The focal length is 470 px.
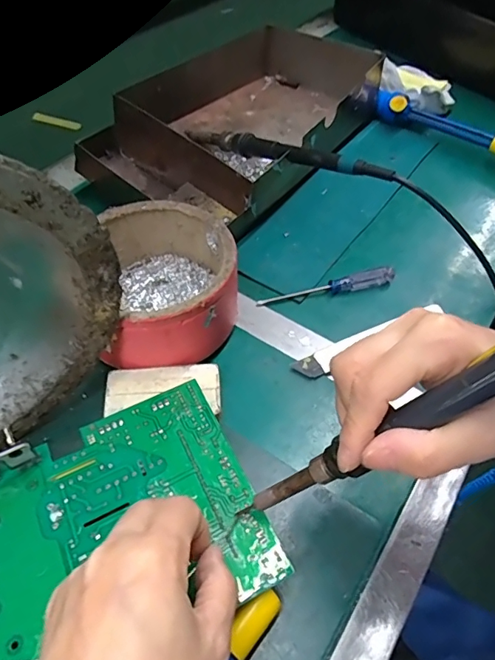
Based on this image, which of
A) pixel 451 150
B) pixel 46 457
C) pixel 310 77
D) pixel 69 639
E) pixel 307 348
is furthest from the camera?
pixel 310 77

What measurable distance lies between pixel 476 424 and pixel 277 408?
16.9cm

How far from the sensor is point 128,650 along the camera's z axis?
0.156m

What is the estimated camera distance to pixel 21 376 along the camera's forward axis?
298 mm

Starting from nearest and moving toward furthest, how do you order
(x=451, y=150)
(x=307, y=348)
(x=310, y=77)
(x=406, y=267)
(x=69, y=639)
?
(x=69, y=639), (x=307, y=348), (x=406, y=267), (x=451, y=150), (x=310, y=77)

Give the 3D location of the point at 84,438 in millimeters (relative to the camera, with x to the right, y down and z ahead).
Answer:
(-96, 64, 279)

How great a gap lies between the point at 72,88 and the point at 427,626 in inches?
27.87

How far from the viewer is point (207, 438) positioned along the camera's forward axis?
0.911ft

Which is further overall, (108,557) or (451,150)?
(451,150)

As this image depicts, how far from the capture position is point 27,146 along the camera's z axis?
0.567 meters

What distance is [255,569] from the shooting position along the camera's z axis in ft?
0.776

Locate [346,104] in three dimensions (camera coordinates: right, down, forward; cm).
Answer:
(10.4, -23.8, 50.0)

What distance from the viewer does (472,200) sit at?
49.0cm

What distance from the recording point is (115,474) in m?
0.266

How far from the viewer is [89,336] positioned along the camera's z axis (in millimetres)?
283

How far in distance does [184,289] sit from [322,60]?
1.222 feet

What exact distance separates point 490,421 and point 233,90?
52.6 cm

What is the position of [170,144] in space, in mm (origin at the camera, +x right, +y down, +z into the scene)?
(-68, -163, 418)

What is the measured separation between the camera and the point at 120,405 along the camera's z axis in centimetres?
31.3

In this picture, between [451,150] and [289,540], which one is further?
[451,150]

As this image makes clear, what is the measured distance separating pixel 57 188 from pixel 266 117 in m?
0.400

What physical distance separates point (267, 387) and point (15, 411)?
16.6cm

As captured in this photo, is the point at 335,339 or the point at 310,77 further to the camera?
the point at 310,77
